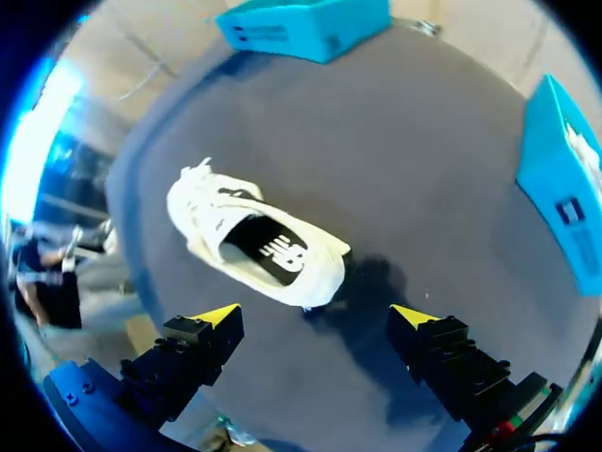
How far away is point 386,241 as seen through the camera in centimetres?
23.1

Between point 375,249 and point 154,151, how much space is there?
56.1cm

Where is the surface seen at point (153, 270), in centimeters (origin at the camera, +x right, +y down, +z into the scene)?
(-30.6, 8.6, 33.0)

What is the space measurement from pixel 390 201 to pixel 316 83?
0.256 m

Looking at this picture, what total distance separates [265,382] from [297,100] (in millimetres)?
459

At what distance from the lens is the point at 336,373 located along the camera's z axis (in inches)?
8.38

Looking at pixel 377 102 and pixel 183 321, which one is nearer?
pixel 183 321

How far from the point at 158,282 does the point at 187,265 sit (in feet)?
0.329

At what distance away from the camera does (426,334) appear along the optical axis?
6.2cm

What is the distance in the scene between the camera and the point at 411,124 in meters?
0.248

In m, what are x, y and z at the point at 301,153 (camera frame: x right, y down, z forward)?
(-0.001, -0.106, 0.284)

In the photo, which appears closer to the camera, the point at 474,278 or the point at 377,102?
the point at 474,278

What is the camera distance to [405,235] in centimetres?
22.6

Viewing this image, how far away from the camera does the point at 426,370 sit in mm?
53

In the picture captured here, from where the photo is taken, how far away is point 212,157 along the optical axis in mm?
333

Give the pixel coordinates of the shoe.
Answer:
(255, 246)

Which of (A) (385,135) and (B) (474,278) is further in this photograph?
(A) (385,135)

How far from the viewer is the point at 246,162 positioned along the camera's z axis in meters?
0.307
